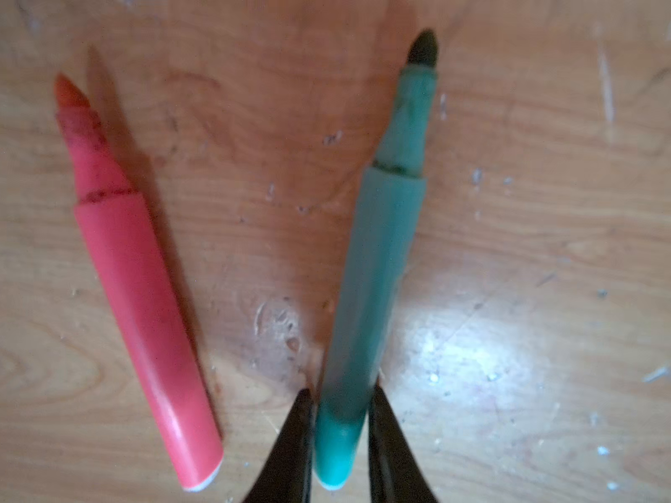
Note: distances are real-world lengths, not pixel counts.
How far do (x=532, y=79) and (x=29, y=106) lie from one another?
12.5 cm

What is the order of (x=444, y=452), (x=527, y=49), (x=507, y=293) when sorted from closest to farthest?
(x=527, y=49) → (x=507, y=293) → (x=444, y=452)

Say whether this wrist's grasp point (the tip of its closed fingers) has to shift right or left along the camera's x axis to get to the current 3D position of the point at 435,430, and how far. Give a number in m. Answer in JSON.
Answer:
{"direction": "right", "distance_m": 0.035}

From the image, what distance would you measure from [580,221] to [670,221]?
21 mm

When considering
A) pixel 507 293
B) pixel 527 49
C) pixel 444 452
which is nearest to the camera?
pixel 527 49

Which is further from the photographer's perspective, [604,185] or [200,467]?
[200,467]

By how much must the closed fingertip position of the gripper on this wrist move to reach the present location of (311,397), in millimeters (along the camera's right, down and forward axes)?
(-7, 0, 4)

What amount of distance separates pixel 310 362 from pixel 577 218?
8.4cm

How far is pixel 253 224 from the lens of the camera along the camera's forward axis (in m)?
0.08

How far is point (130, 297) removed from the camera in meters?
0.08

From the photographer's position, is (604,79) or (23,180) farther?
(23,180)

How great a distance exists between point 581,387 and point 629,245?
4.4 centimetres

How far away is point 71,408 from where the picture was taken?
0.11 metres

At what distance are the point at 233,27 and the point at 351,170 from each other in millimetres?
40

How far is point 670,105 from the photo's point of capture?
61 millimetres

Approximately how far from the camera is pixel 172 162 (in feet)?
0.25

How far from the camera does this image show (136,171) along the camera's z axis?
0.08 m

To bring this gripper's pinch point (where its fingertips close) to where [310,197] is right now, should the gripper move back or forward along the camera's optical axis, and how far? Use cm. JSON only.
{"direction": "back", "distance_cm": 2.1}

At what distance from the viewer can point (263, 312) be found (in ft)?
0.29

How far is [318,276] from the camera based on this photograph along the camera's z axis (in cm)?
8.3

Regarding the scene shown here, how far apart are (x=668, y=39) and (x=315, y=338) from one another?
0.348ft

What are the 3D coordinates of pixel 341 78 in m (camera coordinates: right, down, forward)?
(0.001, -0.038, 0.064)

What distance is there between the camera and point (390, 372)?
93 mm

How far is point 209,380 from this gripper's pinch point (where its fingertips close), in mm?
45

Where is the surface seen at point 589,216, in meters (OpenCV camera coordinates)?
(0.064, -0.008, 0.070)

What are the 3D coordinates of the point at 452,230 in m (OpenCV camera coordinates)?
(0.031, -0.005, 0.075)
